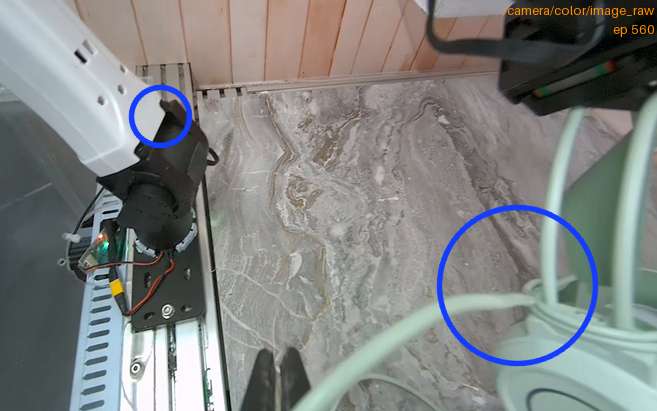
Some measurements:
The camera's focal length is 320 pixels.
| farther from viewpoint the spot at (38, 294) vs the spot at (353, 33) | the spot at (353, 33) |
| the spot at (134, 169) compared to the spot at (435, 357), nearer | the spot at (134, 169) |
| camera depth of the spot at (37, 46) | 150 mm |
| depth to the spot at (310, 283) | 354 mm |
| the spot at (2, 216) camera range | 305 mm |
